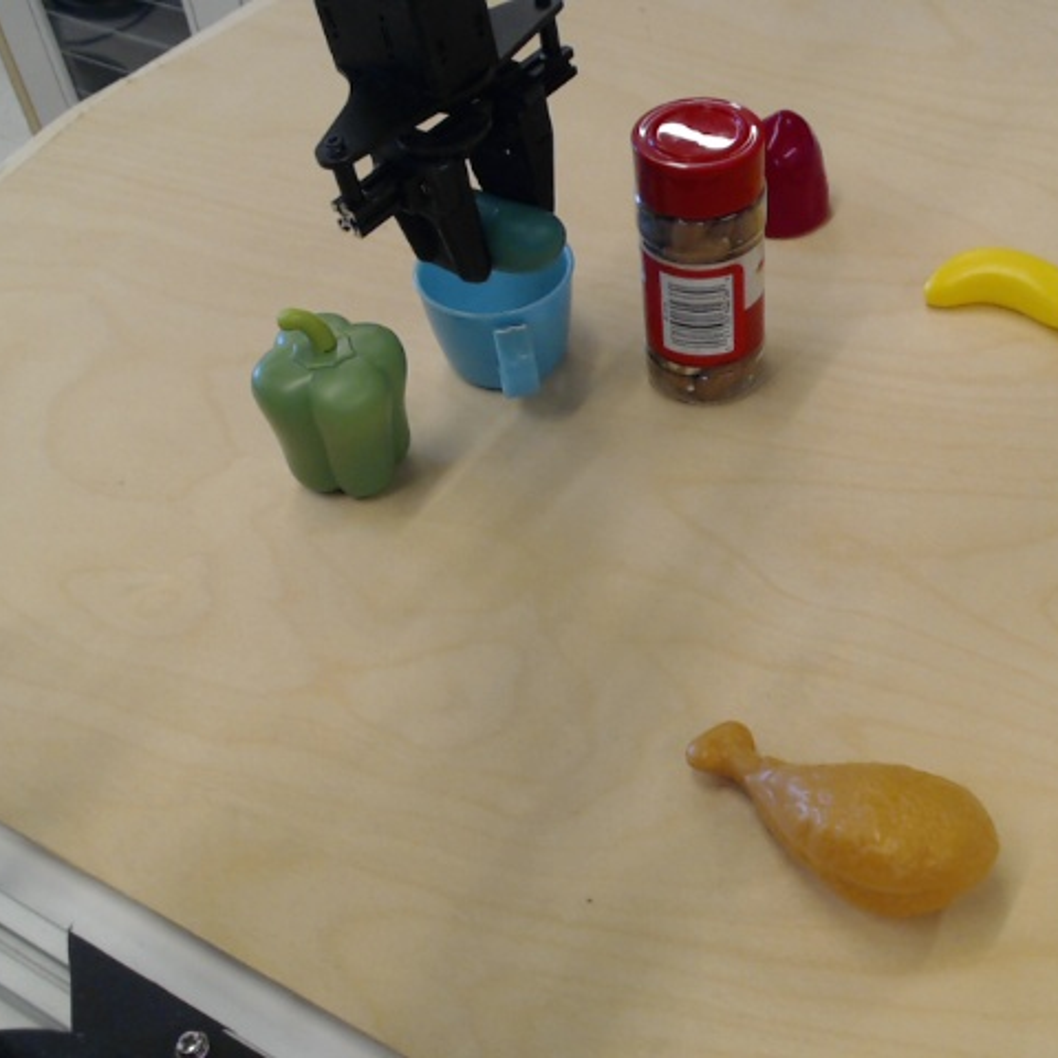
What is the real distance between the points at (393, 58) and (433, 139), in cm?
2.9
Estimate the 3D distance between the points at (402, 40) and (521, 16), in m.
0.05
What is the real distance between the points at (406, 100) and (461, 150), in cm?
2.7
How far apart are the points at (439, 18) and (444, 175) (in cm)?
4.5
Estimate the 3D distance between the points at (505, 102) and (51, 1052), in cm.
29.8
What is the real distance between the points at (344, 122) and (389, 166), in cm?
1.9
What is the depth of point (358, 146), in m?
0.39
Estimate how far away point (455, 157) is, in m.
0.42
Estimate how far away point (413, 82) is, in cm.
39.6
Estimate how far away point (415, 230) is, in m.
0.44
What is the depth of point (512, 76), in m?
0.42
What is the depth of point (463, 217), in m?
0.42
